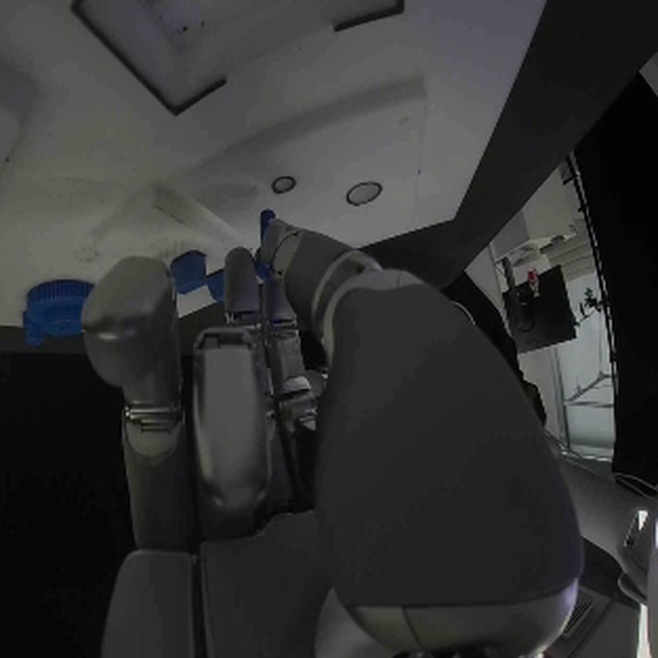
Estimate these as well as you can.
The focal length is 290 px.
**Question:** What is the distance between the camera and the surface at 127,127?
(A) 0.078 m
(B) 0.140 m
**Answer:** (A)

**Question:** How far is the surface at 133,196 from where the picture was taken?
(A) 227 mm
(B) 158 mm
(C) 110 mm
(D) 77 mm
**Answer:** (C)

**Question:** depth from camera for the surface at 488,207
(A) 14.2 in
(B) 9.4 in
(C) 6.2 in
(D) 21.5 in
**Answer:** (B)

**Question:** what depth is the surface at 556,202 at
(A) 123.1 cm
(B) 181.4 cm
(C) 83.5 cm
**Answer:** (A)

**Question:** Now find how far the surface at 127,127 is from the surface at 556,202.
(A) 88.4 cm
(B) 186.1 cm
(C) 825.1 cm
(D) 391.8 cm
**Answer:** (B)

